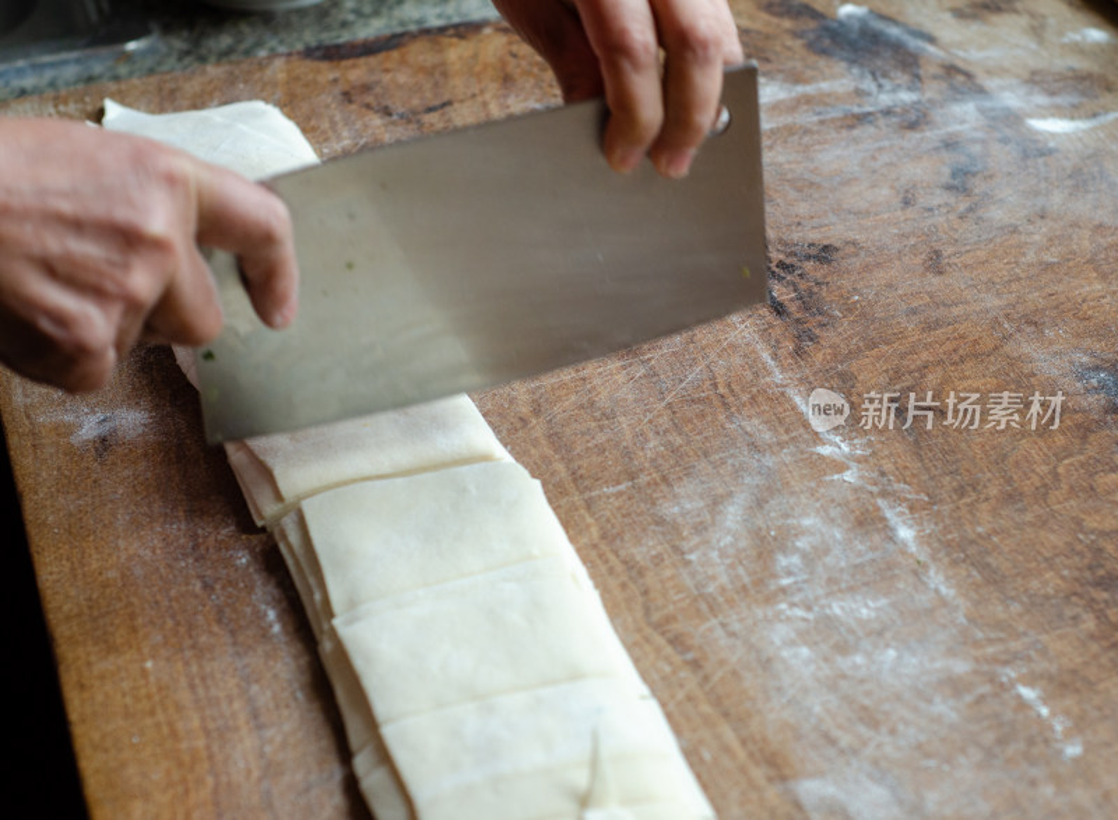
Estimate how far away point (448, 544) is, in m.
0.583
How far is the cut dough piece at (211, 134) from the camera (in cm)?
71.4
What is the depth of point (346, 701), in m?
0.556
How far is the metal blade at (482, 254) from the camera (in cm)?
59.9
